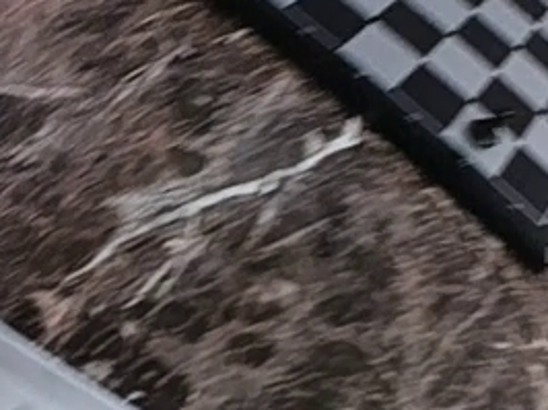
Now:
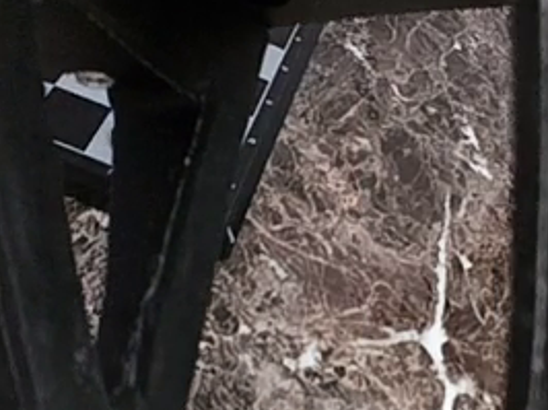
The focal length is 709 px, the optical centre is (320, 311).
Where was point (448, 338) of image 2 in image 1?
out of view
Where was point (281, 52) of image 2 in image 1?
out of view
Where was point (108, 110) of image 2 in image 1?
[466, 101]
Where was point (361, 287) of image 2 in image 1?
out of view
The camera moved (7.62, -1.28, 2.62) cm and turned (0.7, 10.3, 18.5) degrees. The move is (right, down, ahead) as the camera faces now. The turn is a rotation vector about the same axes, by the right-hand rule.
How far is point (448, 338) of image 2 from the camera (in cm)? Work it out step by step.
Match in image 1: out of view, so can't triangulate
Depth by eye ≈ 34.2 cm
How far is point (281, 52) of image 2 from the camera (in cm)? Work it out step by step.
Match in image 1: out of view, so can't triangulate
Depth by eye ≈ 37.9 cm
